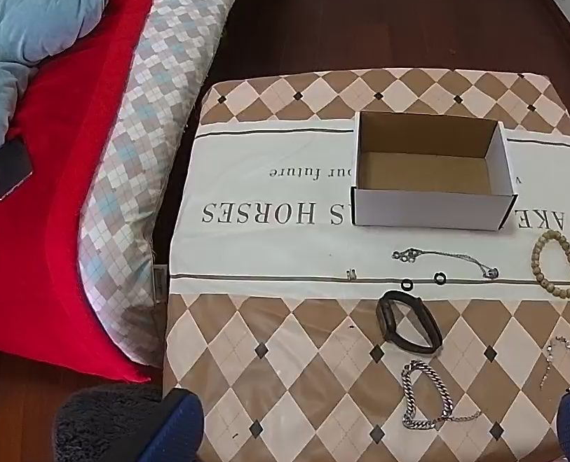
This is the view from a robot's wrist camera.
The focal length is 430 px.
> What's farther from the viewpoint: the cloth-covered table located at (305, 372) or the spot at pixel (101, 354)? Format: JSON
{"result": "spot at pixel (101, 354)"}
